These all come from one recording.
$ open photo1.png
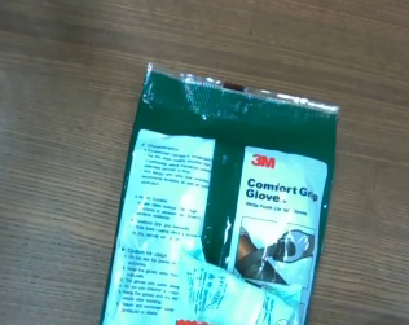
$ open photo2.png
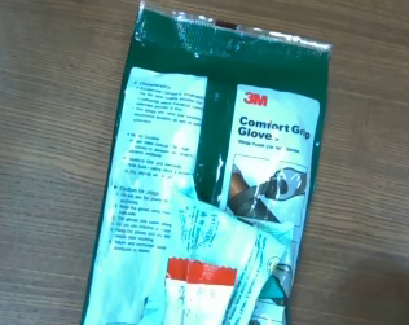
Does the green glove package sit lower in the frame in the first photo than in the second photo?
yes
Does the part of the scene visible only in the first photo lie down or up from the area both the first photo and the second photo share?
up
